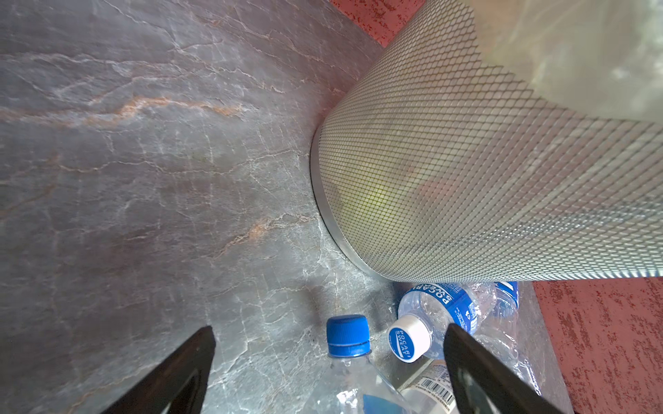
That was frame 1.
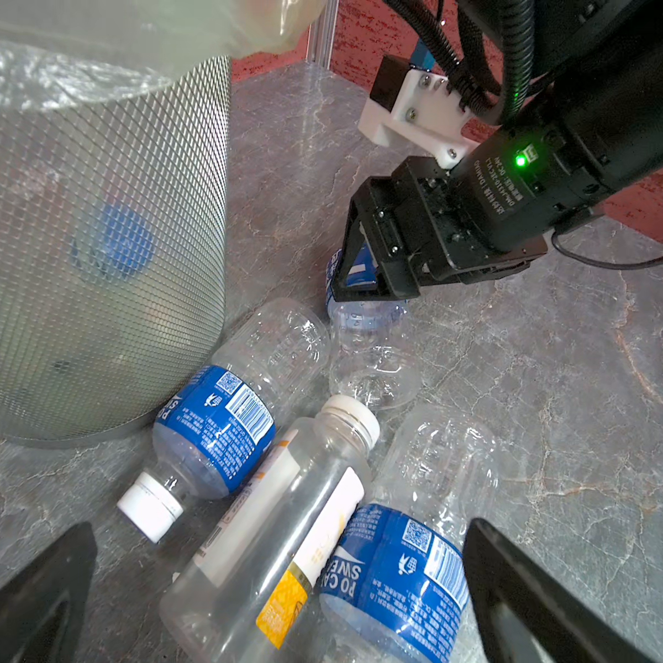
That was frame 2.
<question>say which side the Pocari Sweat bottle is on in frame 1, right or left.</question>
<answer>right</answer>
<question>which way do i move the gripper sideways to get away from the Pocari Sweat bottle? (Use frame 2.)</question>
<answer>right</answer>
